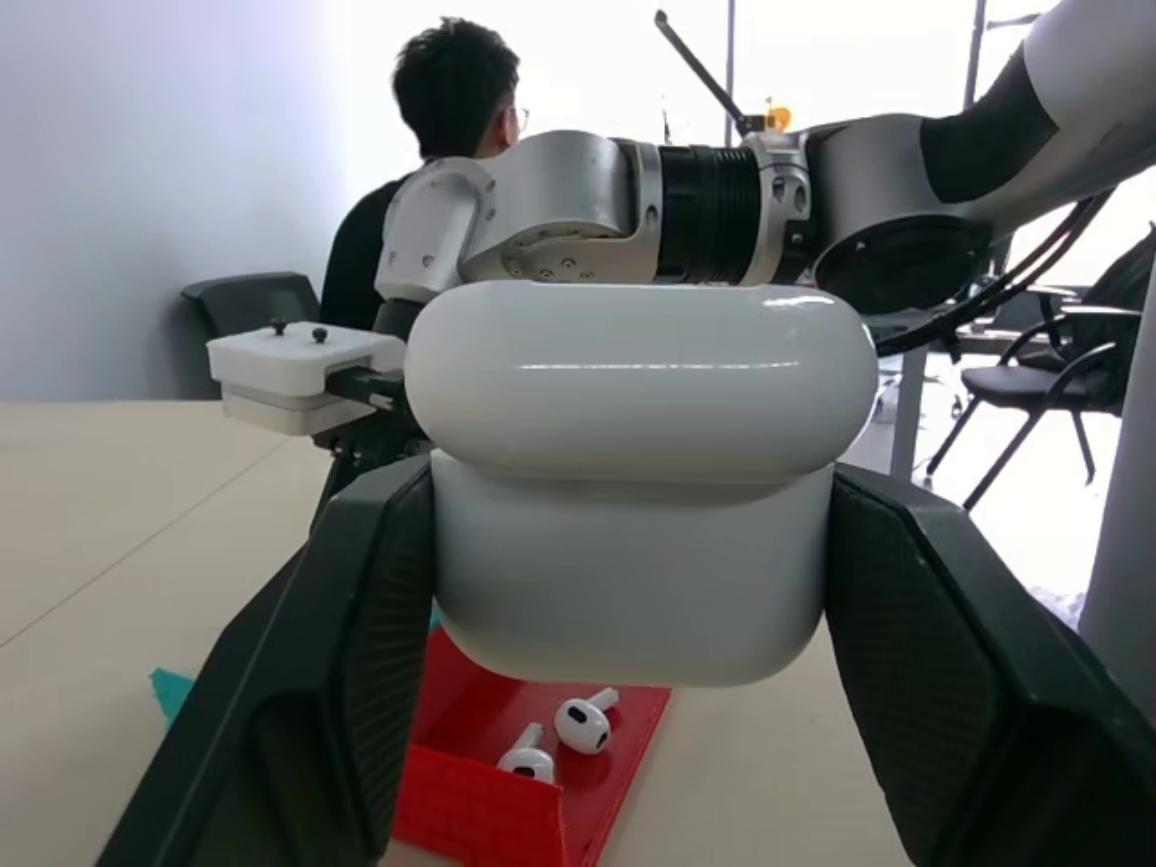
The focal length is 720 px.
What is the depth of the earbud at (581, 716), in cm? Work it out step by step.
Actual span ≈ 2.0 cm
Endpoints: (558, 711), (609, 724)
Apparent span = √((609 − 558)² + (724 − 711)²) = 53 px
Depth = focal length × actual span ÷ apparent span = 720 × 2.0 ÷ 53 = 27.2 cm
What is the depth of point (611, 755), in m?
0.281
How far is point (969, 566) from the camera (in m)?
0.068
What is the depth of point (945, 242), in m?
0.288
